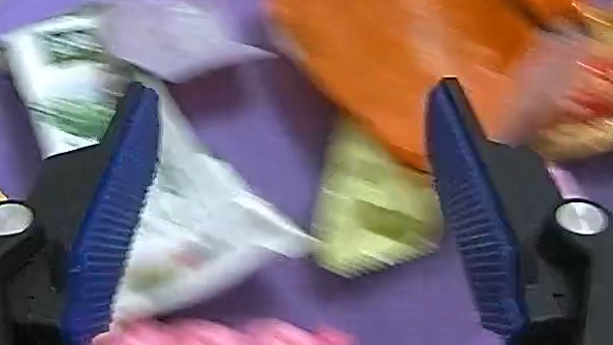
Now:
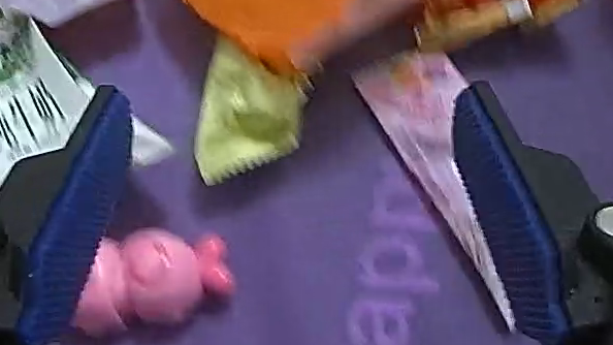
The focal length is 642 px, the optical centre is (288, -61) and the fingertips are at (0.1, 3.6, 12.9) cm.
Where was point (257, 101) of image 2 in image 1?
[397, 200]
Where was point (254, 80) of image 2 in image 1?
[392, 175]
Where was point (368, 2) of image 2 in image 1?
[508, 109]
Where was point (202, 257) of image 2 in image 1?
out of view
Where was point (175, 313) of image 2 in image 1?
out of view
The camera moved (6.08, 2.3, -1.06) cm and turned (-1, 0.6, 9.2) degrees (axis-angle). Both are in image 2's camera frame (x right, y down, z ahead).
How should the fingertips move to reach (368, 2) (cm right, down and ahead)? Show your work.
Same point in image 1: (508, 109)
Lens distortion: too large to triangulate
Depth by eye ≈ 22.4 cm
Right of the camera = (x - centre x) · depth / focal length = (368 - 288) · 22.4 / 642 = 2.8 cm
Down from the camera = (y - centre y) · depth / focal length = (2 - (-61)) · 22.4 / 642 = 2.2 cm
Offset = (right, down, depth) - fingertips = (2.8, 2.2, 22.4) - (0.1, 3.6, 12.9) = (2.7, -1.4, 9.5) cm
Would closing now pinch that exact spot? no
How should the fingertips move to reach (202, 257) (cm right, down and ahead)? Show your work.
Same point in image 1: out of view, so can't triangulate
Depth by eye ≈ 18.9 cm
Right of the camera ≈ -2.8 cm
Down from the camera ≈ 10.3 cm
Offset = (right, down, depth) - fingertips = (-2.8, 10.3, 18.9) - (0.1, 3.6, 12.9) = (-2.9, 6.7, 6.0) cm
Would closing now pinch that exact spot? no
